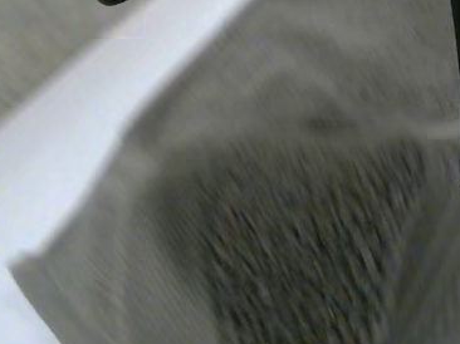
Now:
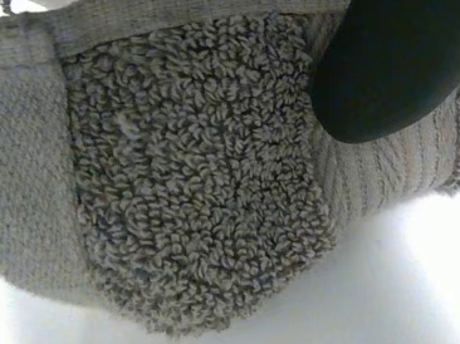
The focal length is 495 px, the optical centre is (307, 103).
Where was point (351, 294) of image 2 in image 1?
out of view
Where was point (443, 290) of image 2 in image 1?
out of view
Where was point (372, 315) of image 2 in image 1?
out of view
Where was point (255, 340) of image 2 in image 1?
out of view
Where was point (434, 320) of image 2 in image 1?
out of view
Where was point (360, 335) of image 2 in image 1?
out of view
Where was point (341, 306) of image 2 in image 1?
out of view
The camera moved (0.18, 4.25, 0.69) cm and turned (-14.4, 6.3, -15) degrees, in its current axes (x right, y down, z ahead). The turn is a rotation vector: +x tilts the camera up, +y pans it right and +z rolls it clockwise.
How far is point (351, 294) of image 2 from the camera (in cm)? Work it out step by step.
In image 1: out of view, so can't triangulate
Depth by eye ≈ 23.9 cm
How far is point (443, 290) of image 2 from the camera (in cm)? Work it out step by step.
In image 1: out of view, so can't triangulate
Depth by eye ≈ 23.8 cm
